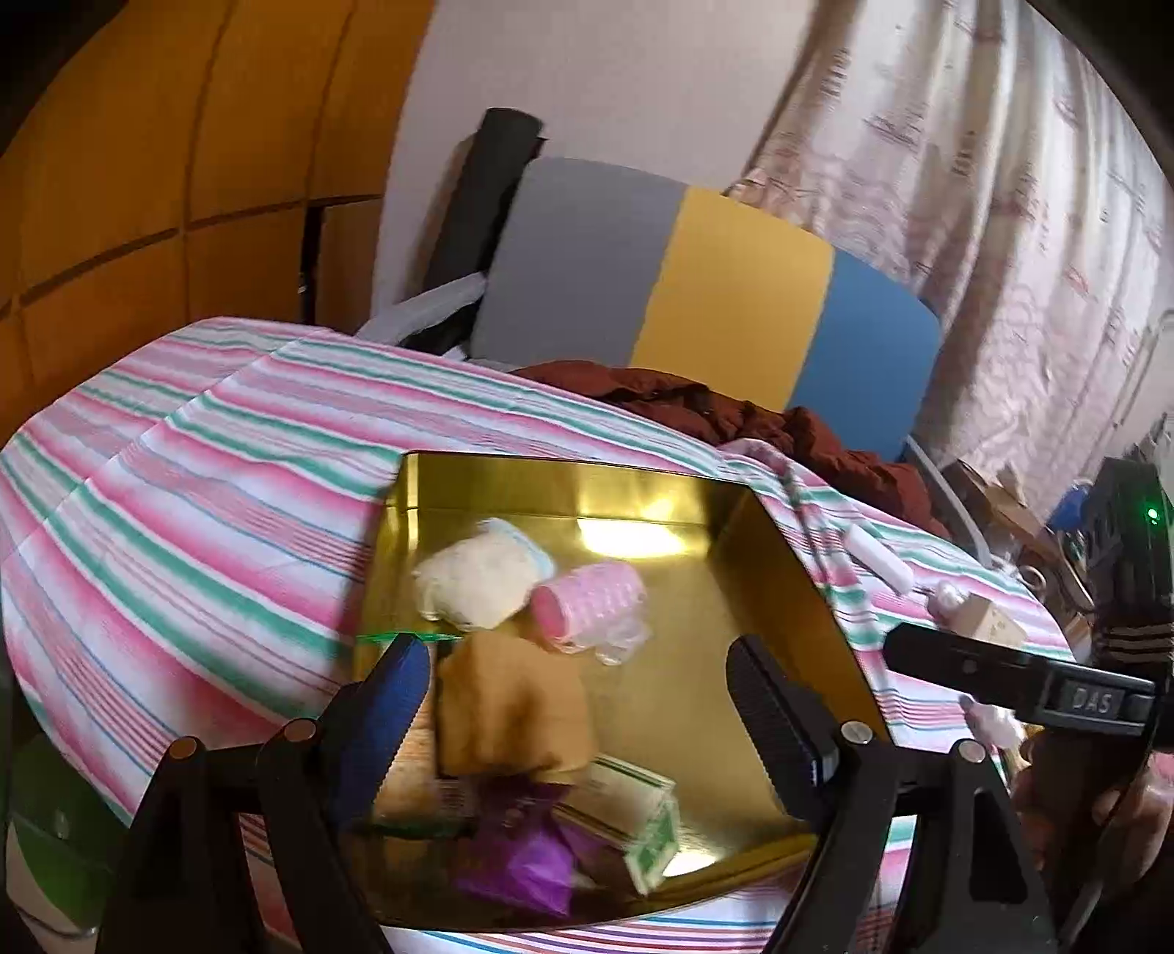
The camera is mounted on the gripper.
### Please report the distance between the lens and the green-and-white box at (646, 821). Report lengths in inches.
Somewhere near 4.6 in.

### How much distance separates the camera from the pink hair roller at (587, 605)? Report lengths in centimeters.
24.3 cm.

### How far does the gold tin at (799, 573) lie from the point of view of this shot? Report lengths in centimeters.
Maybe 28.5 cm.

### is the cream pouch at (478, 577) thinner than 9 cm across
yep

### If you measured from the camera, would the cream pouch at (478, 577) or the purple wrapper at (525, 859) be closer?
It looks like the purple wrapper is nearer.

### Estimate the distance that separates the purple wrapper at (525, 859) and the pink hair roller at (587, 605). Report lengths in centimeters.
Close to 14.3 cm.

